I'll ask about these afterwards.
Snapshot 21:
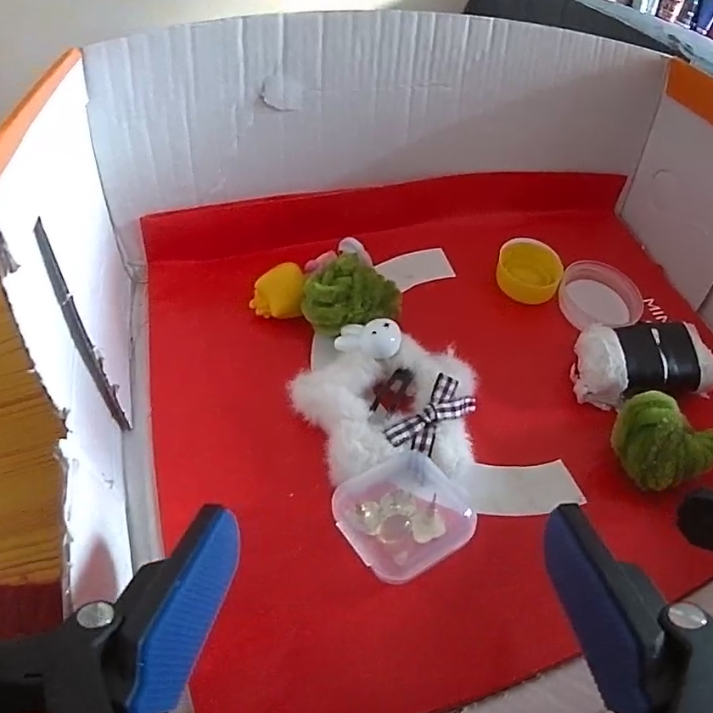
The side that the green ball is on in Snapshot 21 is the right.
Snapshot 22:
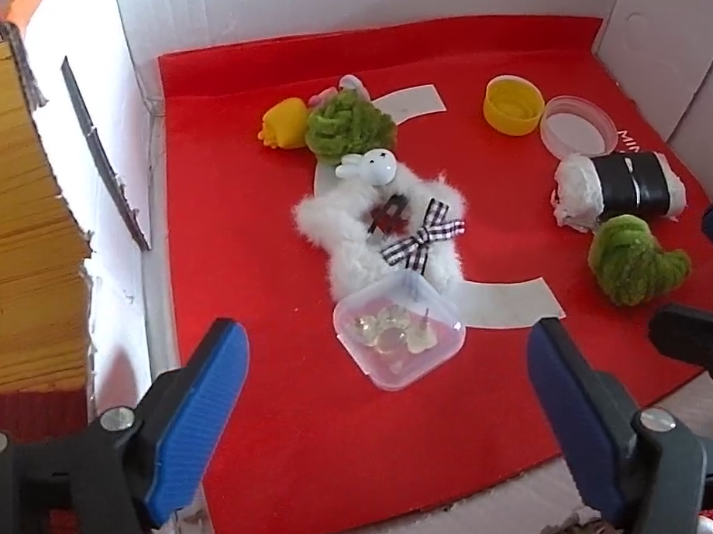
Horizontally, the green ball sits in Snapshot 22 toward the right.
